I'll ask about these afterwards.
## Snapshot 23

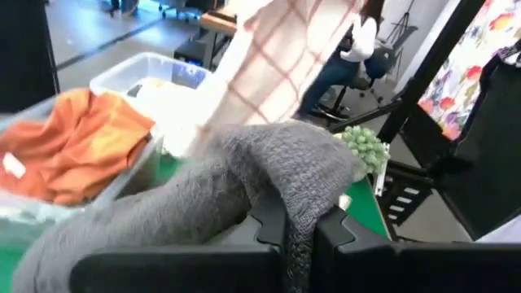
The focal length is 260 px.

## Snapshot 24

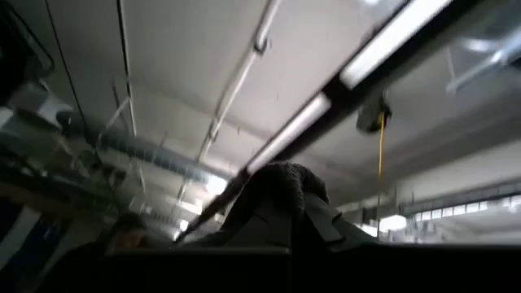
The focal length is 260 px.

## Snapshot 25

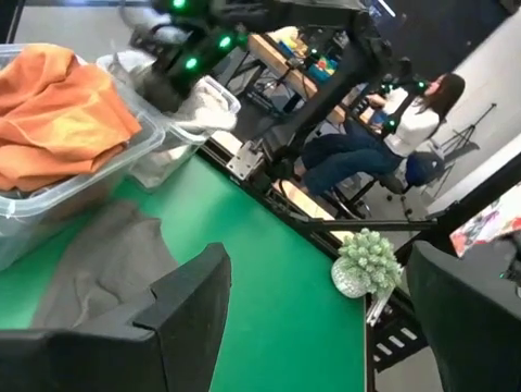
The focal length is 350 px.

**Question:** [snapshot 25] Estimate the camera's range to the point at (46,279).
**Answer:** Its depth is about 447 millimeters.

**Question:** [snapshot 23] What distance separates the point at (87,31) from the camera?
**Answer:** The point at (87,31) sits about 2866 millimeters away.

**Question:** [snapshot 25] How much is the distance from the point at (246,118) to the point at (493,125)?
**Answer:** Best guess: 2982 millimeters.

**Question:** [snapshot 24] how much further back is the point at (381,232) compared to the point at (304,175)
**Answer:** Approximately 2846 millimeters.

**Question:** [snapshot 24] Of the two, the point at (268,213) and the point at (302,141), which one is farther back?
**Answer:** The point at (302,141) is further away.

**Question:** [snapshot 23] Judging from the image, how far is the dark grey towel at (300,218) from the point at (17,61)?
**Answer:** About 1979 millimeters, straight-line.

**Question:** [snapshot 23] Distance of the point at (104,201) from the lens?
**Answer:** About 332 millimeters.

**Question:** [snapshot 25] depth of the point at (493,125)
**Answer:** 3808 millimeters.

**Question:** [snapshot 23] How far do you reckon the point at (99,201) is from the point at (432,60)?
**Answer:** Around 757 millimeters.

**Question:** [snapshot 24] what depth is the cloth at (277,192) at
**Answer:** The cloth at (277,192) sits about 92 millimeters away.

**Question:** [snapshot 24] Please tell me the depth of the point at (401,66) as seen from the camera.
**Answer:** It's 885 millimeters away.

